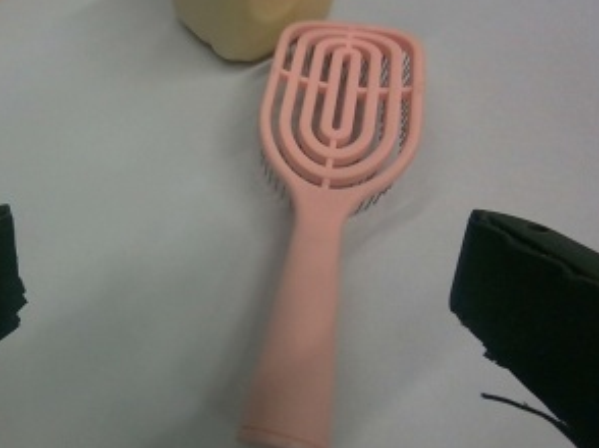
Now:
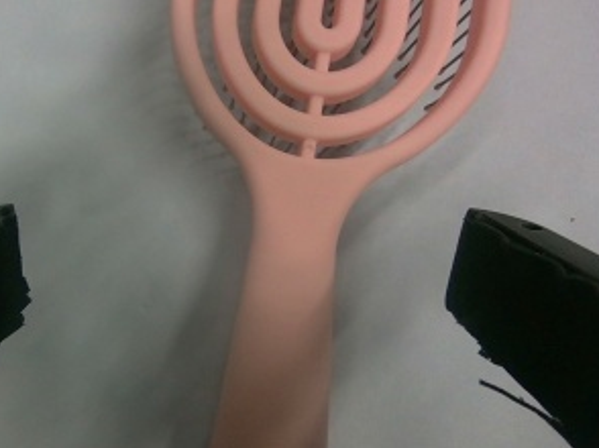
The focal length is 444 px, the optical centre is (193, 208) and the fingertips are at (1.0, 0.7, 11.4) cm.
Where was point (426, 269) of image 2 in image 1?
[407, 277]
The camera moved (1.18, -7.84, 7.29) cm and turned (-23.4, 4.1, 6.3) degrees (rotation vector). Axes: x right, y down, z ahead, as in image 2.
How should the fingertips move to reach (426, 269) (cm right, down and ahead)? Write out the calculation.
In image 1: (407, 277)
Lens distortion: small
With the camera's turn undone = (407, 277) rotated by (23.4, -4.1, -6.3) degrees = (371, 71)
Parallax in y = 71 - 269 = -198 px
Pixels from centre = 71 - 208 = -137 px
Depth = (focal length × move down - pixels from centre × move ahead) / parallax = (444 × (-7.84) - (-137) × 7.29) / (-198) = (-3480.96 - (-998.73)) / (-198) = -2482.23 / (-198) = 12.5 cm
Right of the camera = (x - centre x) × depth / focal length = (426 - 193) × 12.5 / 444 = 6.6 cm
Down from the camera = (y - centre y) × depth / focal length = (269 - 208) × 12.5 / 444 = 1.7 cm
From the fingertips = (right, down, depth) - fingertips = (6.6, 1.7, 12.5) - (1.0, 0.7, 11.4) = (5.6, 1.0, 1.1) cm
Would the fingertips close on that exact spot? no
